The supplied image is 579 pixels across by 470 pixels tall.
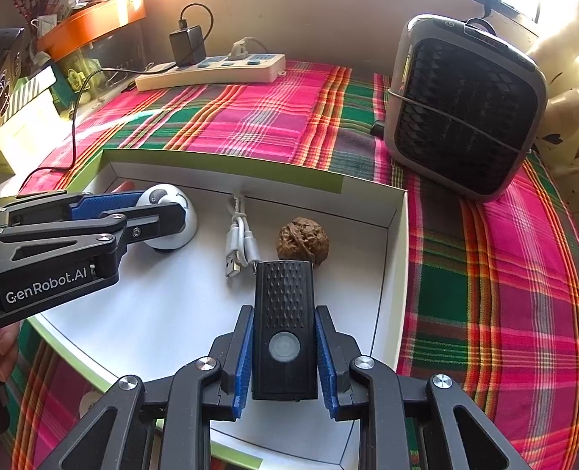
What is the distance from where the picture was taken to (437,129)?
0.500 feet

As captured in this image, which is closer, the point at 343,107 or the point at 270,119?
the point at 270,119

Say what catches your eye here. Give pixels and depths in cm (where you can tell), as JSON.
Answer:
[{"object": "white USB cable", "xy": [239, 239]}, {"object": "walnut", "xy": [303, 243], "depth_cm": 12.9}, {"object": "round button", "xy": [285, 347], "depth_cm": 9.9}]

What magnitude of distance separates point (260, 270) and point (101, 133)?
1.063 feet

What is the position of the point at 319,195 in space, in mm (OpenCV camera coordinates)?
(19, -24, 157)

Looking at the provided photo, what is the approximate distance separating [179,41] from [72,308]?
38.5 centimetres

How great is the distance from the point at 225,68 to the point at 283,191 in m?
0.265

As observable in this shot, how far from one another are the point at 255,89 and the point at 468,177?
0.873 feet

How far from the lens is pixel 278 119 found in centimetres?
24.6

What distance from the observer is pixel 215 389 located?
6.8 centimetres

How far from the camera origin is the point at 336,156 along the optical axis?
0.207m

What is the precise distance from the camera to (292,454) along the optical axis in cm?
8.9

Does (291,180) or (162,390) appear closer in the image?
(162,390)

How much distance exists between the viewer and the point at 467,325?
123 millimetres

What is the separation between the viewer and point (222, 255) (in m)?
0.151

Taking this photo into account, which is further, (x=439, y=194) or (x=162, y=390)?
(x=439, y=194)

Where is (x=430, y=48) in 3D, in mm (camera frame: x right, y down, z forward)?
(91, -121, 117)

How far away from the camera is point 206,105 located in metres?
0.275
